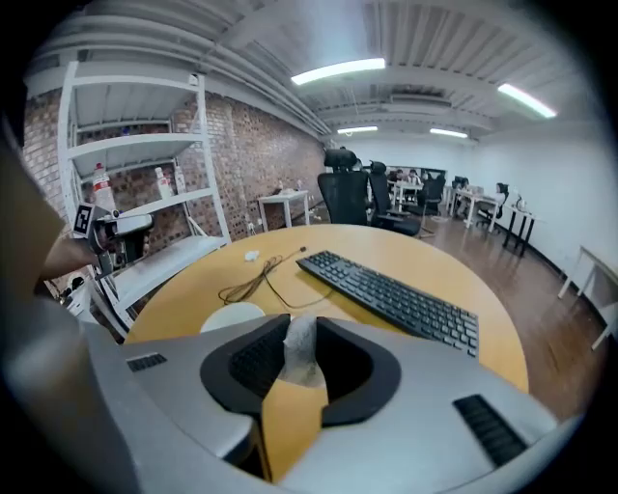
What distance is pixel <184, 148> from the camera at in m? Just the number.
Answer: 0.831
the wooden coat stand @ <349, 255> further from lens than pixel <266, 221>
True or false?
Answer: not visible
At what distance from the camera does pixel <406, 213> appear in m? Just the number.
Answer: 1.257
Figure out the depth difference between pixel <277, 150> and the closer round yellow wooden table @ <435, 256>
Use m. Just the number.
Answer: 2.132
